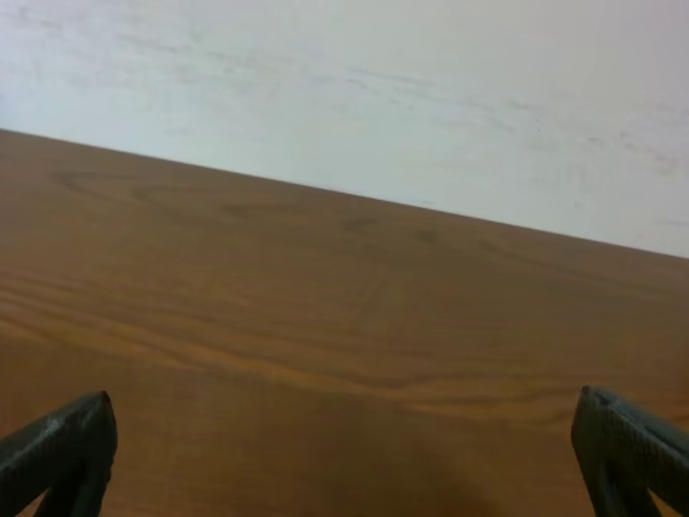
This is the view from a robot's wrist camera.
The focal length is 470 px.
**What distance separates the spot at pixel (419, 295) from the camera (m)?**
0.44

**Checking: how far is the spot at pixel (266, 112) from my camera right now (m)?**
0.56

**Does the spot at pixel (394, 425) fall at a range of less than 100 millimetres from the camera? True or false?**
False

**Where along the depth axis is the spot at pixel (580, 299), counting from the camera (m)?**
0.49

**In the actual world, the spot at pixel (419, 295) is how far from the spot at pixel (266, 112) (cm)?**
29

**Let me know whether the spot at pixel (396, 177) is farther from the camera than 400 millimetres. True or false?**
True

